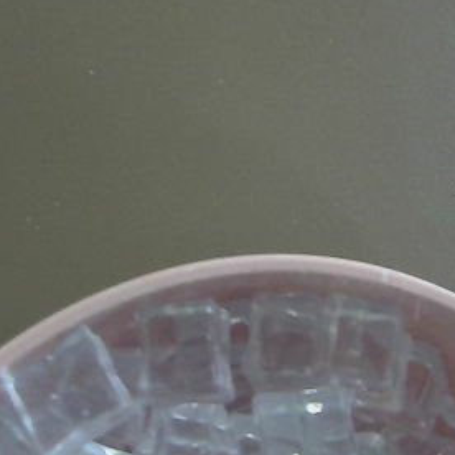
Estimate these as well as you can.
1. the ice at (68, 398) broader than 6 cm
no
2. From the camera, how far is the ice at (68, 398), in cm?
about 18.1 cm
